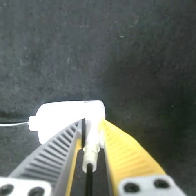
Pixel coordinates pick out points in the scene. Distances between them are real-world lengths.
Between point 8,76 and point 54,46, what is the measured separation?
0.116 feet

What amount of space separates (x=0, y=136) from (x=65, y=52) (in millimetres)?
79

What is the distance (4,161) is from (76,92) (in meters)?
0.083

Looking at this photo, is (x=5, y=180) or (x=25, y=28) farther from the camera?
(x=25, y=28)

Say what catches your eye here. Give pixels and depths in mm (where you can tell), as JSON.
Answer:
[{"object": "white two-prong plug", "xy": [91, 143], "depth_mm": 116}, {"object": "white outlet socket", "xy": [69, 116]}]

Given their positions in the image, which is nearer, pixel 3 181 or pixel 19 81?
pixel 3 181

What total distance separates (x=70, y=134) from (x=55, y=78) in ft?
0.117

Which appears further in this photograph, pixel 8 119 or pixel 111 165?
pixel 8 119

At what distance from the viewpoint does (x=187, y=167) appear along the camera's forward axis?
5.72 inches

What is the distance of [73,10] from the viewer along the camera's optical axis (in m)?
0.094

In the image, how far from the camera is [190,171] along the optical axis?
14.7cm

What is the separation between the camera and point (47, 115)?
5.10 inches

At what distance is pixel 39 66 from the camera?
109mm

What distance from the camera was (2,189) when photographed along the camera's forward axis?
0.071m

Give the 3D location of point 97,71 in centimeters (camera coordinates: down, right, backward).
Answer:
(-1.6, 0.0, -11.1)

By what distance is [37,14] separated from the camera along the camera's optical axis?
9.5cm

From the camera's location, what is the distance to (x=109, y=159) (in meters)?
0.093

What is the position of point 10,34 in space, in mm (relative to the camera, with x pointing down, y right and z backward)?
(-35, -48, -101)
